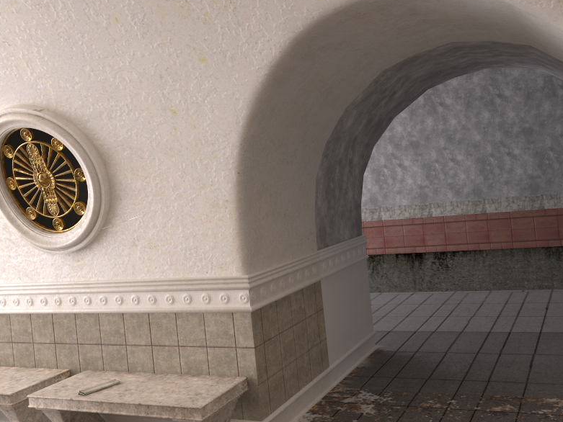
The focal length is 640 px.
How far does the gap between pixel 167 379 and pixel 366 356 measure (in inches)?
98.6

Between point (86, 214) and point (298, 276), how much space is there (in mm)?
1758

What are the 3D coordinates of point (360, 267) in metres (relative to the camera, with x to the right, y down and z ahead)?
(0.82, 0.59, 6.67)

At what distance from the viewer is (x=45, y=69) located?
4.56 m

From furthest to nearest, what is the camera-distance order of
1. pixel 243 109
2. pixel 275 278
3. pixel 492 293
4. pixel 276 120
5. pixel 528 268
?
pixel 528 268
pixel 492 293
pixel 275 278
pixel 276 120
pixel 243 109

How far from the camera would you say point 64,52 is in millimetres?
4405

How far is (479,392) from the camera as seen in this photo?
5.24 meters

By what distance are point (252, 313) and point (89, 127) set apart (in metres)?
1.82

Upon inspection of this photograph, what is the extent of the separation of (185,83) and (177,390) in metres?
2.10

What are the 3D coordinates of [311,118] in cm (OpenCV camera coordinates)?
(23, -73, 502)

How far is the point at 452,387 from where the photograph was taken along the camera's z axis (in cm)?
543

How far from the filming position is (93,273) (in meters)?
5.19

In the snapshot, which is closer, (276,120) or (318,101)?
(276,120)

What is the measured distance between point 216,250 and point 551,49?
2.76 m

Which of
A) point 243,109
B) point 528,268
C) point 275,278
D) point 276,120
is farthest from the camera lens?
point 528,268

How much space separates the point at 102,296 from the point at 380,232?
26.9ft

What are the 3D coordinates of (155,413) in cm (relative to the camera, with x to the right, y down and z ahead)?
(-82, 132, 425)

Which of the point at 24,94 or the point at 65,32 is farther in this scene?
the point at 24,94

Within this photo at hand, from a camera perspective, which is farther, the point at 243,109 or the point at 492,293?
the point at 492,293

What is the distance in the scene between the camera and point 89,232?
5.06 m

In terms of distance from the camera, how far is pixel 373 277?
1287 centimetres

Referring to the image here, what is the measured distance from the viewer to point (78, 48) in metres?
4.35

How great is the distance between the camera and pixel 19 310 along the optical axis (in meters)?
5.55
